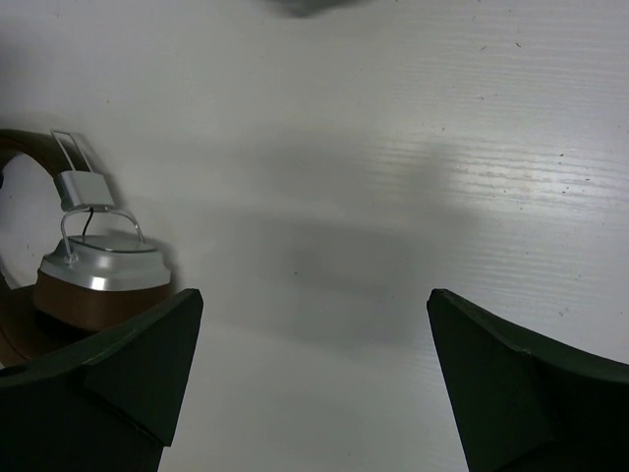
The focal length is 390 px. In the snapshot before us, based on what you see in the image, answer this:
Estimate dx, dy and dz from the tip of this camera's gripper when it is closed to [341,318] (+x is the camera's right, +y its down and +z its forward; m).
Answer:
(0.016, 0.030, 0.107)

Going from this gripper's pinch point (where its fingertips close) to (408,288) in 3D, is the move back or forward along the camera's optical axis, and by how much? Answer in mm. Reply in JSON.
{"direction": "forward", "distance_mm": 93}

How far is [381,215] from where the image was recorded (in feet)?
0.784

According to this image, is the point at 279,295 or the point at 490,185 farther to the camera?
the point at 279,295

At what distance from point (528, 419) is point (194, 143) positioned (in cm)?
24.9

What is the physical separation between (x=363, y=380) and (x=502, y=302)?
0.337ft

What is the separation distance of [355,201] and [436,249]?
0.058 metres

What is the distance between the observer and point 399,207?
23.6cm

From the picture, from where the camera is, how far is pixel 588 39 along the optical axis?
7.76 inches

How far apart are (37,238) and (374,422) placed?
30.1cm

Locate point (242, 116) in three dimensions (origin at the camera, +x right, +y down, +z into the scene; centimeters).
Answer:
(-5.2, -8.1, 25.2)

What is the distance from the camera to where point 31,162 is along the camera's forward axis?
303 millimetres

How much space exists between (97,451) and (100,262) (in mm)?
181

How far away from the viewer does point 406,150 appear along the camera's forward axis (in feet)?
0.752

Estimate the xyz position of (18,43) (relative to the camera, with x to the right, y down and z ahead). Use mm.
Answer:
(-228, -148, 288)

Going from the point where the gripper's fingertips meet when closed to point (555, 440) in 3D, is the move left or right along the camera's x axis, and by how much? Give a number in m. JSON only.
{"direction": "right", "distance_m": 0.046}

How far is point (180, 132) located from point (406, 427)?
0.252 m

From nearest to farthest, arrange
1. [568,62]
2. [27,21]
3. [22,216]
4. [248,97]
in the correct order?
[568,62]
[248,97]
[27,21]
[22,216]

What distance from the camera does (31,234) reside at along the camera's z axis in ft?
1.033

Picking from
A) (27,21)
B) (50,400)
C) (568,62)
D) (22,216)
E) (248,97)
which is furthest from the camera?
(22,216)

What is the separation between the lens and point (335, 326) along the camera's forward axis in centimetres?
25.9

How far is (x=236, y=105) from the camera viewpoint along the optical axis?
252mm

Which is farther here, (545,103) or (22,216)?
(22,216)

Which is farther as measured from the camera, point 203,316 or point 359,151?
point 203,316

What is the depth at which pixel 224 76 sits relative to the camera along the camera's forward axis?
25.1cm

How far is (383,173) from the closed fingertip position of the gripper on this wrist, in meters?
0.113

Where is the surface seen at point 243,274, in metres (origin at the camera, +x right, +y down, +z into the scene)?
(-0.055, 0.024, 0.270)
